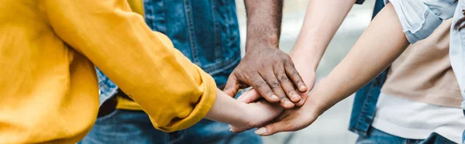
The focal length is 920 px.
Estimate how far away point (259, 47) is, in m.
2.07
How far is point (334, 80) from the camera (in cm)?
196.6
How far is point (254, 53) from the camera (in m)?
2.07
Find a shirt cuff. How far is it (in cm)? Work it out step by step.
Position in the image: (198, 108)
Endpoints: (169, 132), (214, 80)
Size in pixels = sqrt((214 - 169)^2 + (132 - 80)^2) = 69 px
Real size ≈ 12.5 cm
Distance from the camera = focal length * real size / size in pixels = 920 * 12.5 / 69 = 166.7 cm
